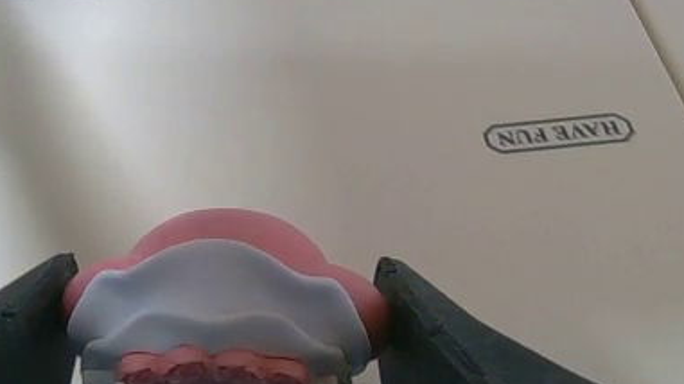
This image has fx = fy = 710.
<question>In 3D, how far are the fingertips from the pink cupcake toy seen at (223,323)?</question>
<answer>about 44 mm</answer>
